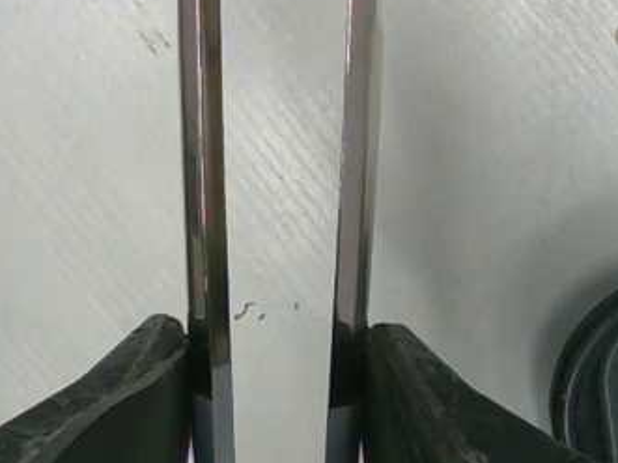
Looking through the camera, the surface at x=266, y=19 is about 22.4 centimeters away.
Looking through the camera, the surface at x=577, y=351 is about 22.5 centimeters away.
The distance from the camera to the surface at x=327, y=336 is 24.4 centimeters.
